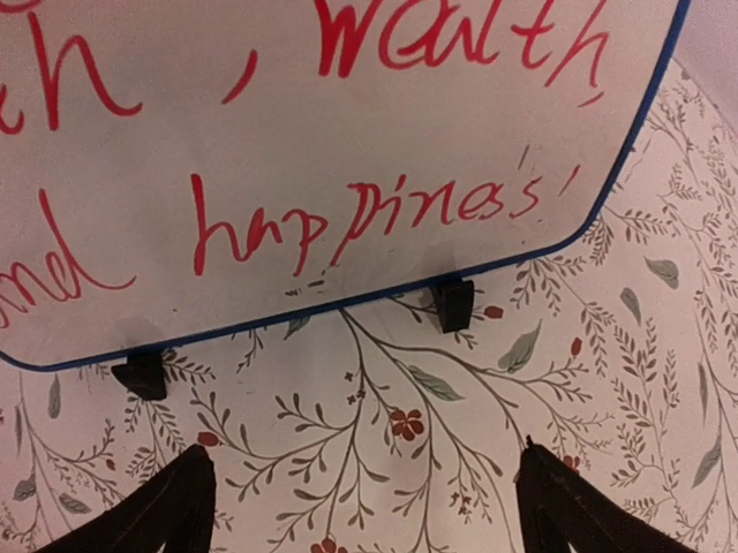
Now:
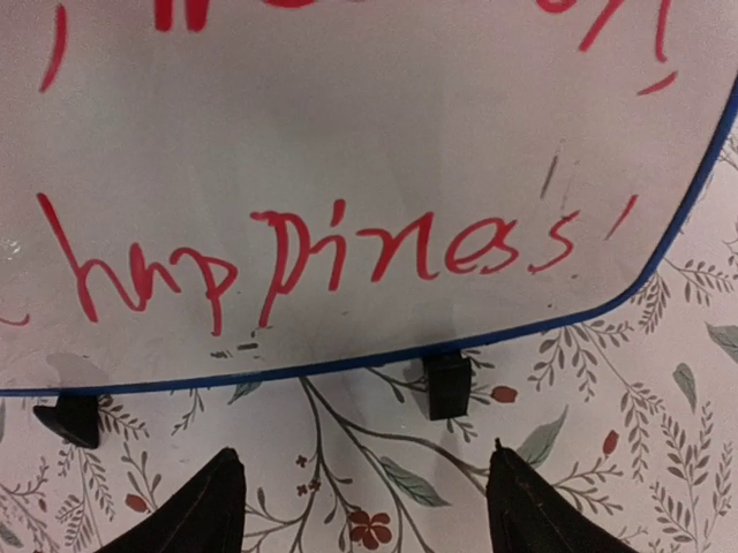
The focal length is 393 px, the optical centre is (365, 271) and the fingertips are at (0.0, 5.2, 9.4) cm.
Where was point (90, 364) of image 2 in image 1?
[175, 318]
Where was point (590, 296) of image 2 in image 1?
[551, 235]
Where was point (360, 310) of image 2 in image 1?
[400, 249]
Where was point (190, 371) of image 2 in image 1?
[263, 311]
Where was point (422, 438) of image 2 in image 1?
[438, 348]
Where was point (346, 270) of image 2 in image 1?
[397, 220]
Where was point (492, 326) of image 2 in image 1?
[486, 258]
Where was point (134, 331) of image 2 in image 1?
[228, 280]
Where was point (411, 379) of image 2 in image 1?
[425, 305]
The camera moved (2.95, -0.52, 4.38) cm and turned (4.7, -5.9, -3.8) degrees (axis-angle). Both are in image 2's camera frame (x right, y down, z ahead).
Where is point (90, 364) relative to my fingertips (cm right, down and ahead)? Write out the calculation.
Same point in image 1: (175, 318)
Lens distortion: too large to triangulate
Depth ≈ 10.6 cm
Right of the camera ≈ -9.1 cm
Down from the camera ≈ 3.1 cm
Offset = (right, down, depth) - fingertips = (-9.1, 3.1, 10.6) - (0.0, 5.2, 9.4) = (-9.1, -2.1, 1.2) cm
Between the fingers? no
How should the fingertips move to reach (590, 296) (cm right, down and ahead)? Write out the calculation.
Same point in image 1: (551, 235)
Lens distortion: too large to triangulate
Depth ≈ 11.1 cm
Right of the camera ≈ 7.2 cm
Down from the camera ≈ 0.8 cm
Offset = (right, down, depth) - fingertips = (7.2, 0.8, 11.1) - (0.0, 5.2, 9.4) = (7.2, -4.4, 1.7) cm
Between the fingers? no
